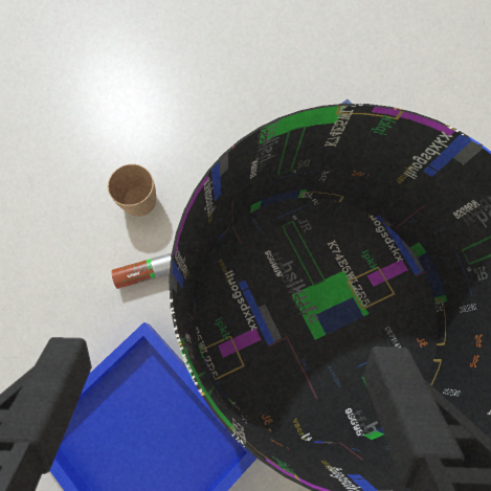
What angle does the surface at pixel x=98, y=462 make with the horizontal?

roughly 0°

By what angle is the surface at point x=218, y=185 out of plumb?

roughly 0°

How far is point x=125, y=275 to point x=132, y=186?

roughly 11cm

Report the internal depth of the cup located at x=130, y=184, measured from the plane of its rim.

roughly 4cm

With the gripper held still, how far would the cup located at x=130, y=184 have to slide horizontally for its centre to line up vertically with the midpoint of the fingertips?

roughly 20cm

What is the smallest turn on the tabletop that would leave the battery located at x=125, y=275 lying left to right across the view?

roughly 17°

